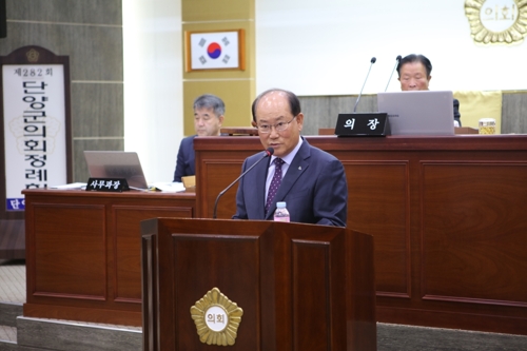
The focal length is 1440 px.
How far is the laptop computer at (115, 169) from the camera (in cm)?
867.2
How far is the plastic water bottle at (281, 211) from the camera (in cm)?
516.4
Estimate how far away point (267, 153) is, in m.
5.301
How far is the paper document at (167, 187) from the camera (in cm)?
868.7
